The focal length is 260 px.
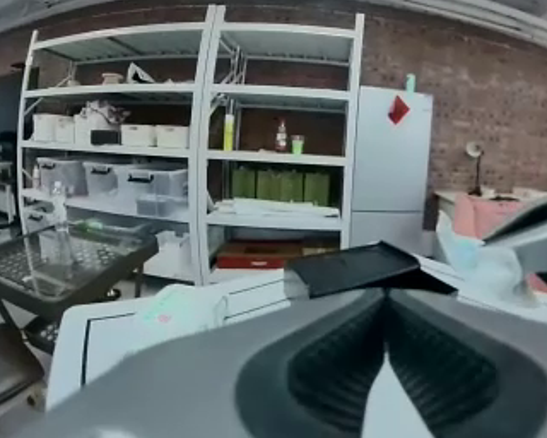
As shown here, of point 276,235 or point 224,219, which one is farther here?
point 276,235

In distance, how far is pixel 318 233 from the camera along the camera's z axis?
2.211 m

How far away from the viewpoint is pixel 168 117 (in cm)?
240.0

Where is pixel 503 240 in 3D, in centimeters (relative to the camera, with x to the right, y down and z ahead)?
(16.5, 2.5, 14.3)

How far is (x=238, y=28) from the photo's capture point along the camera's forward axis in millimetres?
1536

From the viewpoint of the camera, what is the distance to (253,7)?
80.54 inches

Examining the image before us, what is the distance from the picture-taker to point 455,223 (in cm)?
123.9

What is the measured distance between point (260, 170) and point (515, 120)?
2641 mm

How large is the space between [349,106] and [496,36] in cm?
208.3

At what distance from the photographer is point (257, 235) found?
8.124ft

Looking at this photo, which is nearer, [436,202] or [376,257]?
[376,257]

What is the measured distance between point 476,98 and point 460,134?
1.419ft

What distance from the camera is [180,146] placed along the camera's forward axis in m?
1.837

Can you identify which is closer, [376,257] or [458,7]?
[376,257]

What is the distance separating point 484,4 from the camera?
1180 millimetres

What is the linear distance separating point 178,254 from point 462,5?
314.5cm

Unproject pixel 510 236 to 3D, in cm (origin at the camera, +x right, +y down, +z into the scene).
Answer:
(17.0, 2.3, 13.9)

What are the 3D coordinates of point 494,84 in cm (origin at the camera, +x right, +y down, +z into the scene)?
(215.2, -133.1, 168.7)

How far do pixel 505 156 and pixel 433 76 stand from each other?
1.194 metres

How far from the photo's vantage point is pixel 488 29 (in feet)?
5.023

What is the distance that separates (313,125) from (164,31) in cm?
140.0
